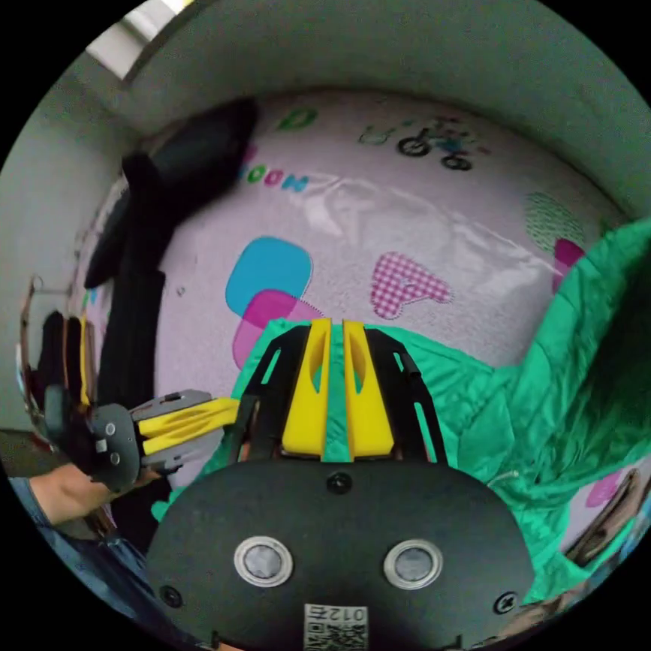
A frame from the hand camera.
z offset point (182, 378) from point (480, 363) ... 11.9 cm.
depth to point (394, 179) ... 20.4 cm.
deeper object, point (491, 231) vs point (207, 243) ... Point (207, 243).
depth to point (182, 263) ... 28.8 cm.
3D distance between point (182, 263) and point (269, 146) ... 24.1 cm.
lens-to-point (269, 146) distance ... 27.2 cm.
